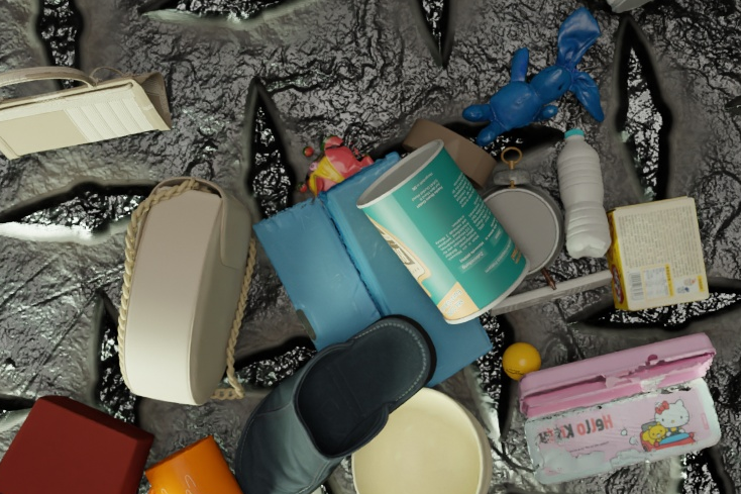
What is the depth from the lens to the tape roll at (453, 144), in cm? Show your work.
Edge pixels: (409, 129), (492, 172)
True size across the line of sight ≈ 9.4 cm
Apparent size = √((492 - 409)² + (172 - 129)²) = 93 px
Focal length ≈ 930 px
Depth = focal length · true size / apparent size = 930 · 9.4 / 93 = 94.0 cm
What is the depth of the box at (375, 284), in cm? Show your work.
Edge pixels: (331, 189), (433, 386)
True size across the line of sight ≈ 22.6 cm
Apparent size = √((433 - 331)² + (386 - 189)²) = 222 px
Depth = focal length · true size / apparent size = 930 · 22.6 / 222 = 94.7 cm
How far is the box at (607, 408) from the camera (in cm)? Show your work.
Edge pixels: (525, 435), (710, 392)
True size across the line of sight ≈ 19.5 cm
Apparent size = √((710 - 525)² + (435 - 392)²) = 190 px
Depth = focal length · true size / apparent size = 930 · 19.5 / 190 = 95.4 cm
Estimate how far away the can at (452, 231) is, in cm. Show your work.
Edge pixels: (392, 165), (499, 303)
True size across the line of sight ≈ 16.5 cm
Apparent size = √((499 - 392)² + (303 - 165)²) = 175 px
Depth = focal length · true size / apparent size = 930 · 16.5 / 175 = 87.7 cm
